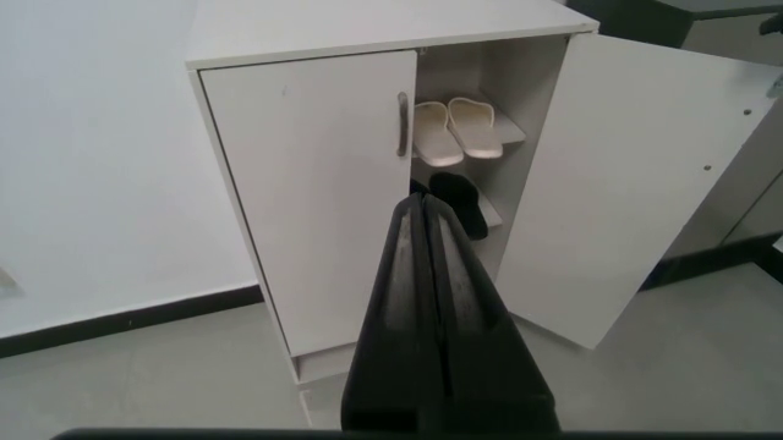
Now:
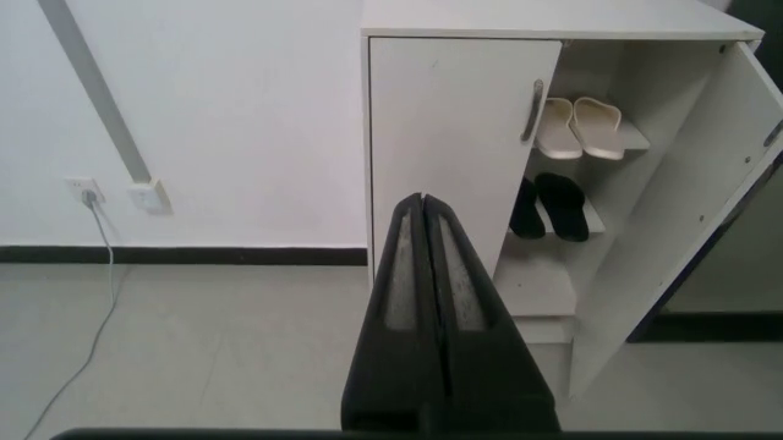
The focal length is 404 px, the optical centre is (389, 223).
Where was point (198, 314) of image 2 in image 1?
[83, 402]
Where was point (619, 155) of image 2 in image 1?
[498, 153]
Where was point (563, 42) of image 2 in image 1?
[417, 50]
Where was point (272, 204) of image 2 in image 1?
[151, 258]
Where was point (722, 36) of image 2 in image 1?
[563, 29]
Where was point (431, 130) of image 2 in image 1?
[298, 160]
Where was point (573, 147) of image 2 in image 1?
[453, 151]
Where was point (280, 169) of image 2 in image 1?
[151, 218]
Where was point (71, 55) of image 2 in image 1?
out of view
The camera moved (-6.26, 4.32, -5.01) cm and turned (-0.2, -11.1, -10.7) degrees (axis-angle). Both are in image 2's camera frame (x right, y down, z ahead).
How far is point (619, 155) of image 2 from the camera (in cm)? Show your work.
Same point in image 1: (498, 153)
Lens distortion: small
Corrected for the turn = (498, 153) rotated by (0.2, 11.1, 10.7) degrees = (600, 177)
Parallax in y = 177 - 155 = 22 px
Pixels from centre = 177 - 223 = -46 px
Depth = (focal length × move down - pixels from centre × move ahead) / parallax = (404 × 4.32 - (-46) × (-5.01)) / 22 = (1745.28 - 230.46) / 22 = 1514.82 / 22 = 68.9 cm
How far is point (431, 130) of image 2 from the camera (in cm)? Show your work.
Same point in image 1: (298, 160)
Lens distortion: small
Corrected for the turn = (298, 160) rotated by (0.2, 11.1, 10.7) degrees = (390, 152)
Parallax in x = 390 - 431 = -41 px
Pixels from centre = 390 - 389 = 1 px
Depth = (focal length × move right - pixels from centre × move ahead) / parallax = (404 × (-6.26) - 1 × (-5.01)) / (-41) = (-2529.04 - (-5.01)) / (-41) = -2524.03 / (-41) = 61.6 cm
